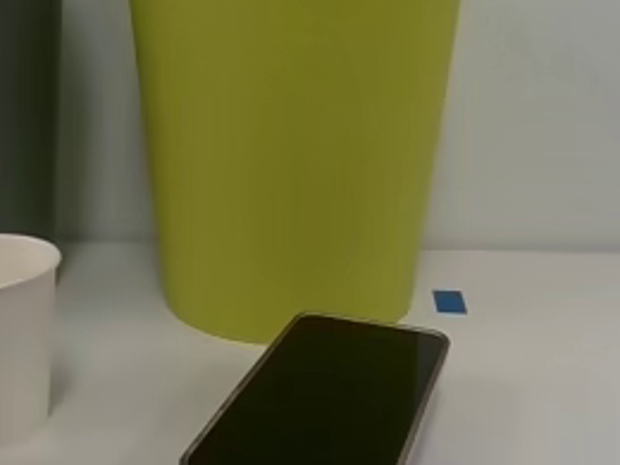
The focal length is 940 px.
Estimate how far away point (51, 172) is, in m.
0.584
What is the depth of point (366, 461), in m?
0.355
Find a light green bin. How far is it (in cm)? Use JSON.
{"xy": [292, 120], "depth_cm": 48.4}
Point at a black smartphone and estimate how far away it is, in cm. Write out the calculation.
Location: (323, 423)
Endpoints: (233, 396), (414, 436)
Size in the image = √((414 - 233)² + (436 - 396)²) = 185 px
True size ≈ 7.8 cm
Depth = focal length × true size / size in the image = 940 × 7.8 / 185 = 39.6 cm
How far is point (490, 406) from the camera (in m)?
0.477
